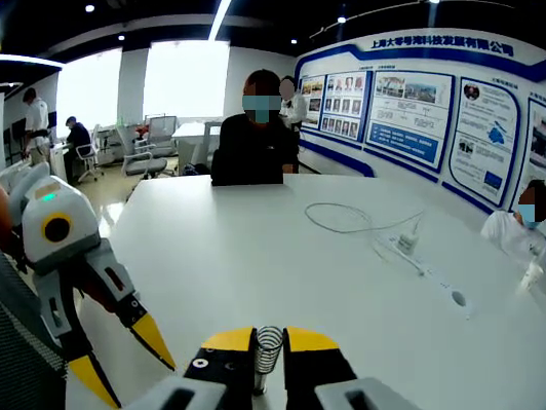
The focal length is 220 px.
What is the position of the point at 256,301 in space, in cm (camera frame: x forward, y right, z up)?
(25.3, -2.1, -12.1)

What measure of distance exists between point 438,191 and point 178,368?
2.375 m

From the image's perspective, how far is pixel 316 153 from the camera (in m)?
3.859

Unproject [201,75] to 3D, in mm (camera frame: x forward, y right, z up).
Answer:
(3687, -1429, 2686)

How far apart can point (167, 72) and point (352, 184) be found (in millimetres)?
4405

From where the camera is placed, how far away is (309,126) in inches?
156.78

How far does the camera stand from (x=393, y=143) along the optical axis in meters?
2.222

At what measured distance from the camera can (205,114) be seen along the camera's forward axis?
406.8 cm

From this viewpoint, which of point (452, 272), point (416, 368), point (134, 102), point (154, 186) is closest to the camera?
point (416, 368)

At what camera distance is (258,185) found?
663 millimetres

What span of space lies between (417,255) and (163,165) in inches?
93.50

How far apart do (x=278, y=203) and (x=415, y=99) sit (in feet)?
7.604

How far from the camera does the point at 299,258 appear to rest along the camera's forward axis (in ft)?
1.144

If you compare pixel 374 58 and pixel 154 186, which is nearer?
pixel 154 186

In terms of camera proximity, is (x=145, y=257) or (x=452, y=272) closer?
(x=145, y=257)

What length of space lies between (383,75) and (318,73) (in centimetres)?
163.2

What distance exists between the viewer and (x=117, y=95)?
312.5cm

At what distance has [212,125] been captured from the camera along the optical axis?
53.62 inches

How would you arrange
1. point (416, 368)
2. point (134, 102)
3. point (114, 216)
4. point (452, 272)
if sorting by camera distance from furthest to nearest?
point (134, 102)
point (114, 216)
point (452, 272)
point (416, 368)

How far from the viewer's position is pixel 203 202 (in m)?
0.507

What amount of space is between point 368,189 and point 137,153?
2.549m

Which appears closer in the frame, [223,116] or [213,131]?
[213,131]

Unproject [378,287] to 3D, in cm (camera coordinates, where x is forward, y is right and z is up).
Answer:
(29.4, 16.7, -12.6)
